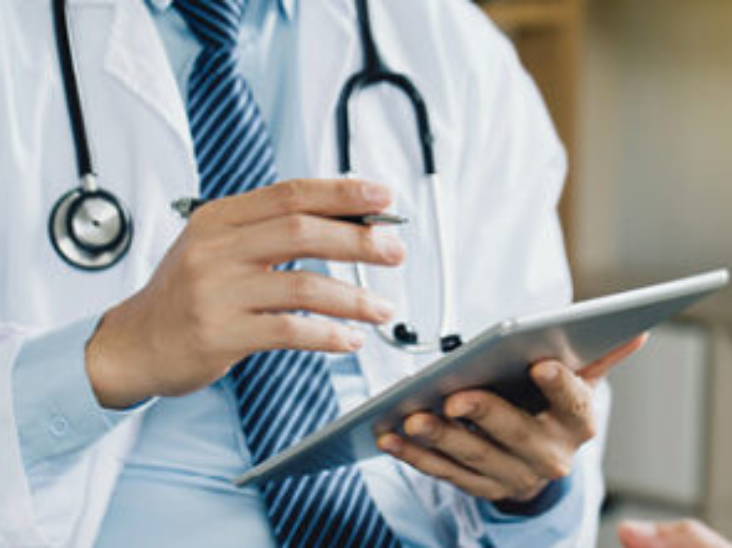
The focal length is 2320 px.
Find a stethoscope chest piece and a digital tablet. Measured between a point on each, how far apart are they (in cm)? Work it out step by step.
Stethoscope chest piece: pixel (90, 229), depth ≈ 120.8 cm
Digital tablet: pixel (490, 370), depth ≈ 108.1 cm
Offset in the image plane ≈ 21.6 cm
Depth offset = 120.8 − 108.1 = 12.7 cm
Straight-line distance = √(offset in the image plane² + depth offset²) = √(21.6² + 12.7²) = 25.1 cm
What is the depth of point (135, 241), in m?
1.220
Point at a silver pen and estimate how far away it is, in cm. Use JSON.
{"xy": [346, 219], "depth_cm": 109.6}
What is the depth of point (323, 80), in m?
1.297
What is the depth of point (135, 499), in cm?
122.0
